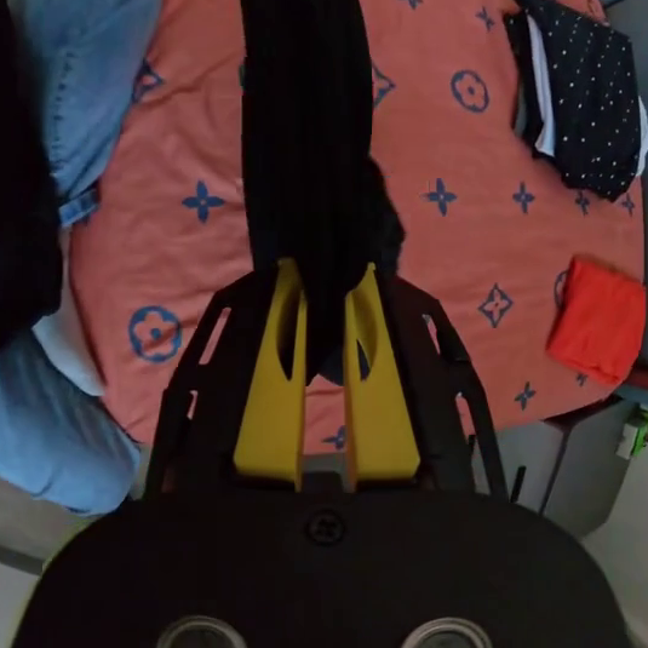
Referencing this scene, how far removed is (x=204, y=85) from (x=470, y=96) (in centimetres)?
40.5

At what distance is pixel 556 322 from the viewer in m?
0.540

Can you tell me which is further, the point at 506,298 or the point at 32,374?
the point at 506,298

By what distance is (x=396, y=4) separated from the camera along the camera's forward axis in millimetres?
366

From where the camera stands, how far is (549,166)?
0.482 m

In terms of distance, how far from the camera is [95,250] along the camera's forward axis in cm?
37.3

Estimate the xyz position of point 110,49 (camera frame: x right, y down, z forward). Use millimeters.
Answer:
(-238, -289, 245)

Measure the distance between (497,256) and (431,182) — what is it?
0.159 metres

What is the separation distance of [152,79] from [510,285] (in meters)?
0.614

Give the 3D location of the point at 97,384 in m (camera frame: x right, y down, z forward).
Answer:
(-0.300, 0.092, 0.398)

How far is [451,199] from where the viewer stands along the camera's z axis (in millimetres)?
453

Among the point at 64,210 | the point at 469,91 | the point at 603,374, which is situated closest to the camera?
the point at 64,210

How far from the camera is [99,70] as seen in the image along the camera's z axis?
0.255m

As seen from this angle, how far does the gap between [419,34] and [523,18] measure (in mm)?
227

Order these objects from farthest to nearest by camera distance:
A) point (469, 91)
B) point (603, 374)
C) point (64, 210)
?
1. point (603, 374)
2. point (469, 91)
3. point (64, 210)

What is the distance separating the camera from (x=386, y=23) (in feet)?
1.224

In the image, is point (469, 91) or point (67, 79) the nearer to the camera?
point (67, 79)

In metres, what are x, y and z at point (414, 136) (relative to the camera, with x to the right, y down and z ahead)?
(0.132, -0.262, 0.424)

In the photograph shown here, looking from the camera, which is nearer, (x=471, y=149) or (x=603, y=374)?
(x=471, y=149)

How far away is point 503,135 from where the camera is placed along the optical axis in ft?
1.484

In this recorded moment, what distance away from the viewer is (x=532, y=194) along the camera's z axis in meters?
0.483

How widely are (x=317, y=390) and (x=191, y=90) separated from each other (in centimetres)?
43.2

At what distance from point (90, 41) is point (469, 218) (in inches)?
21.52
